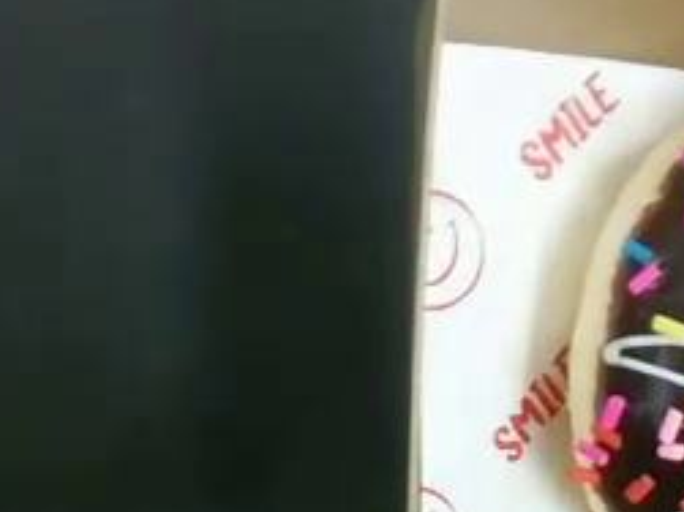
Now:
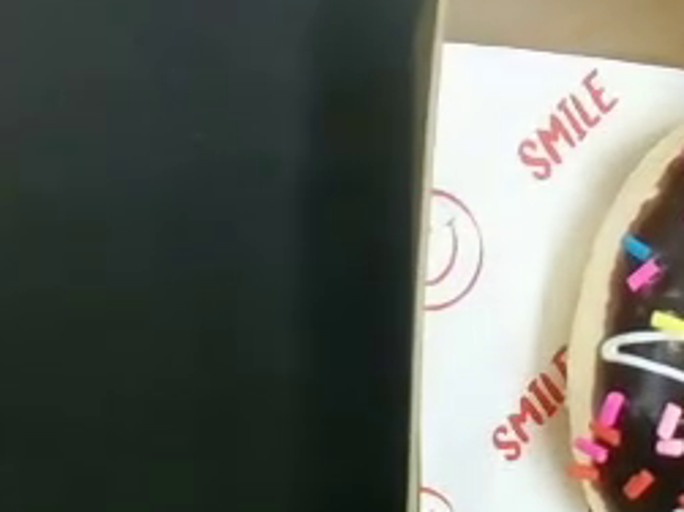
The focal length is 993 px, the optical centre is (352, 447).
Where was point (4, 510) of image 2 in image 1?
out of view
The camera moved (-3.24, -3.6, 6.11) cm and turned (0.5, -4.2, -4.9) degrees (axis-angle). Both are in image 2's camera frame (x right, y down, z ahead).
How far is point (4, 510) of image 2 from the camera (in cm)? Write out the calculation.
Same point in image 1: out of view, so can't triangulate
Estimated depth ≈ 16.4 cm
